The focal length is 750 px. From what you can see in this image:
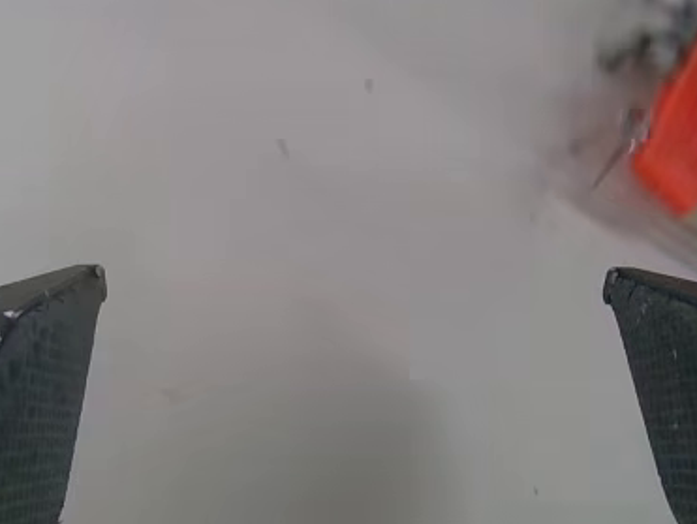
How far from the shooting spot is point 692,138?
0.496 ft

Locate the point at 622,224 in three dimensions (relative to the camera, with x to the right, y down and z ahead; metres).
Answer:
(0.056, -0.008, 0.157)

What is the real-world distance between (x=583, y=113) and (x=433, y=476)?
9.0 cm

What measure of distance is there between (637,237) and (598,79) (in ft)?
0.130

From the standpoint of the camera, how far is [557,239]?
0.152 metres

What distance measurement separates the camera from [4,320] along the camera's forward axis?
71 mm

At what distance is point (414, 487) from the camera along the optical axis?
4.75 inches

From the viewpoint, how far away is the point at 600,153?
164 mm

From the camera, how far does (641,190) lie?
16.3 cm

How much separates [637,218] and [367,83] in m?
0.063

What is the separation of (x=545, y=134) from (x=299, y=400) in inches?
3.20

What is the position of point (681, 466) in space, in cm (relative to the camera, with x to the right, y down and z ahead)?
(3.7, 2.3, 8.7)

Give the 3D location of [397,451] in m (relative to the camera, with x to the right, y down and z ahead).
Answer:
(0.008, 0.031, 0.123)

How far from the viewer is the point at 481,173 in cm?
15.5

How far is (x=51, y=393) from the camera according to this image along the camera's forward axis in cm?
8.0

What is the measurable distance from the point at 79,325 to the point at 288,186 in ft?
0.202

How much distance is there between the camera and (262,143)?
0.147m
